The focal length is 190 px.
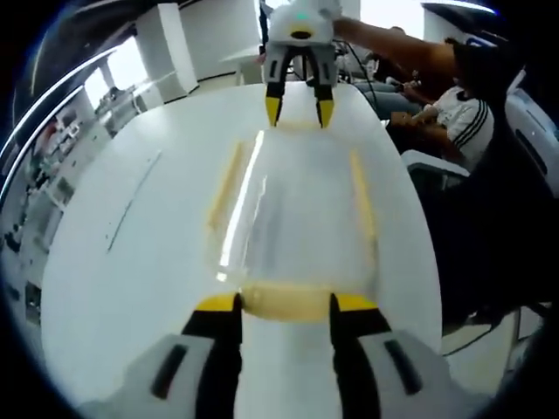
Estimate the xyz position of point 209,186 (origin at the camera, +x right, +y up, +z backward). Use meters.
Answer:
(-0.129, 0.040, -0.305)

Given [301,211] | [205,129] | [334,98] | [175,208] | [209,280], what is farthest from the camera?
[334,98]

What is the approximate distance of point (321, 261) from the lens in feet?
0.67

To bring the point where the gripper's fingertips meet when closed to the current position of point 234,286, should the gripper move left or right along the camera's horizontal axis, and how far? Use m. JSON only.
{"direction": "left", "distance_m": 0.056}

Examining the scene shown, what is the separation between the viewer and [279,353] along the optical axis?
156 millimetres

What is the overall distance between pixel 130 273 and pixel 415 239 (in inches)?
17.90

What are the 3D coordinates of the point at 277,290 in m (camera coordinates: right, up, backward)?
(-0.003, -0.054, -0.113)

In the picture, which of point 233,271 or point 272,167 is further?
point 272,167

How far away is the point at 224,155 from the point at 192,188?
0.09 m

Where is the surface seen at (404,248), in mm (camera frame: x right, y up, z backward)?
(170, -55, -210)

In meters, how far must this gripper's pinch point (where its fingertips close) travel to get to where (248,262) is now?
0.10

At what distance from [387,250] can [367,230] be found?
40 mm

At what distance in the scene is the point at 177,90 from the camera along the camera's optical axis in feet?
9.47

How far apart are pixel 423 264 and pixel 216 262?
0.938ft

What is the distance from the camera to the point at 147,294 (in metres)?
0.20

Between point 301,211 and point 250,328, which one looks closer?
point 250,328

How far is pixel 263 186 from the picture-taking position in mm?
287

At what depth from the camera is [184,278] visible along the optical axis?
0.21 meters

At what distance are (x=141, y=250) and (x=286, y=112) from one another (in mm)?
461

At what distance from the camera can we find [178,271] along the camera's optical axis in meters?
0.22

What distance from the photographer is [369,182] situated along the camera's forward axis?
28.1 cm

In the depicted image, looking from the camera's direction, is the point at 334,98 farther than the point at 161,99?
No

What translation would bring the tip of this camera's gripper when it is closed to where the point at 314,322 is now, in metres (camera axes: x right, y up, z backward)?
(0.037, -0.076, -0.050)

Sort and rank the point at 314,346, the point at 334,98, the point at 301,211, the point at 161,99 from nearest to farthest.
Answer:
the point at 314,346 → the point at 301,211 → the point at 334,98 → the point at 161,99

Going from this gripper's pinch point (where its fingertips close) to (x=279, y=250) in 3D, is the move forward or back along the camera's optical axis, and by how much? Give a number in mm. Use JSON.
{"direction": "forward", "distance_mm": 95}

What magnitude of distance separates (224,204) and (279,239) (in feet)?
0.34

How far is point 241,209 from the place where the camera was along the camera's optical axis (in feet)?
0.87
